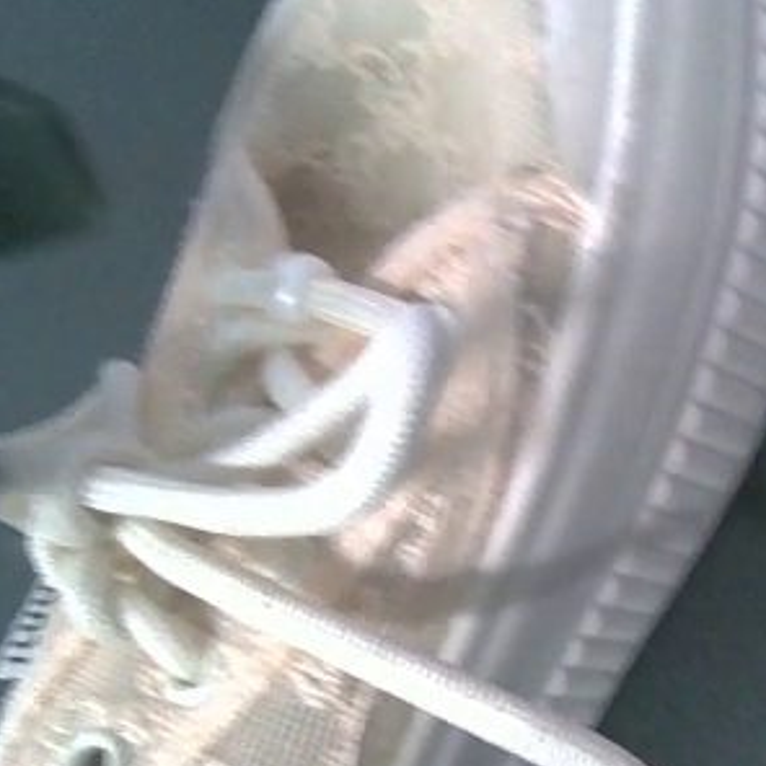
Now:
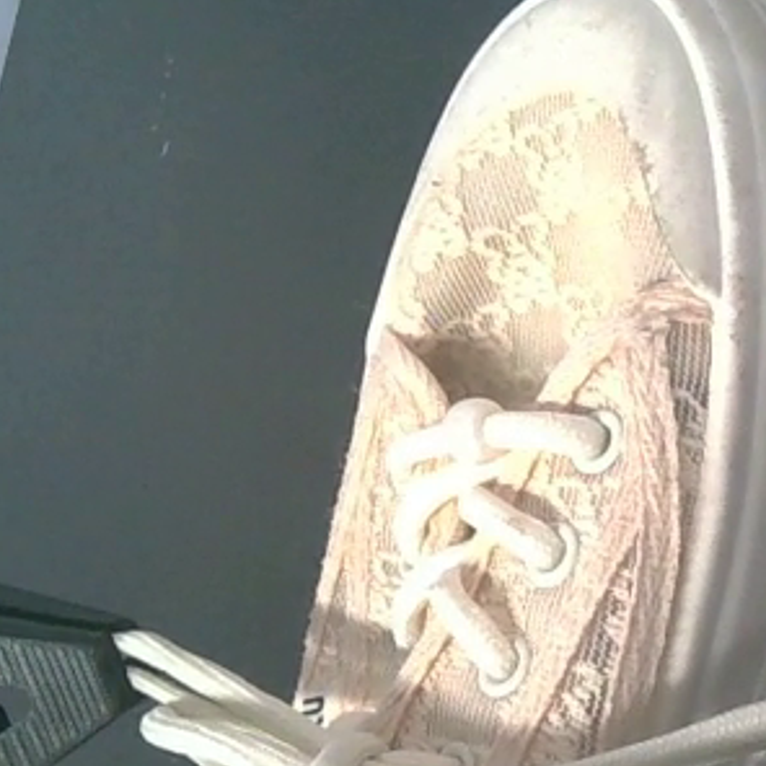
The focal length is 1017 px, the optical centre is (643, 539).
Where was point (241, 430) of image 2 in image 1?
[115, 184]
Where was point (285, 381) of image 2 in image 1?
[169, 129]
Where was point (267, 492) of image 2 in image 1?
[142, 253]
